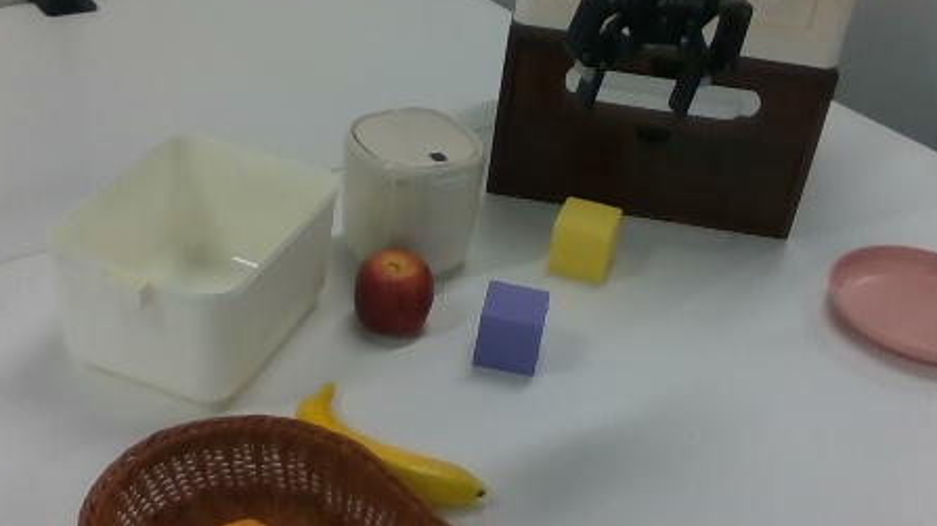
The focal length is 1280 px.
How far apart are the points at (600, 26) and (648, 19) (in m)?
0.040
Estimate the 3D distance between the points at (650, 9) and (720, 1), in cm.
6.9
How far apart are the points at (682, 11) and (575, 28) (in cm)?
8.4
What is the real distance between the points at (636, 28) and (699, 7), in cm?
5.4
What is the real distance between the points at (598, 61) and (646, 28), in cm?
4.5
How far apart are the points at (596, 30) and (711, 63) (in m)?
0.118
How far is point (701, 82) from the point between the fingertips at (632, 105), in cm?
5.9
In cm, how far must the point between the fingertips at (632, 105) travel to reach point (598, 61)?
7.0
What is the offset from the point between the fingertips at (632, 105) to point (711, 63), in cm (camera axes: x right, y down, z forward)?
6.2, -3.2, -1.7
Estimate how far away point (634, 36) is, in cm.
99.1
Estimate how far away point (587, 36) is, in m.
0.983
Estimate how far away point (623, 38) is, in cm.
99.5
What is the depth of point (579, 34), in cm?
100.4
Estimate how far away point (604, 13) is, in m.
0.975
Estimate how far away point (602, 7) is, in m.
0.971
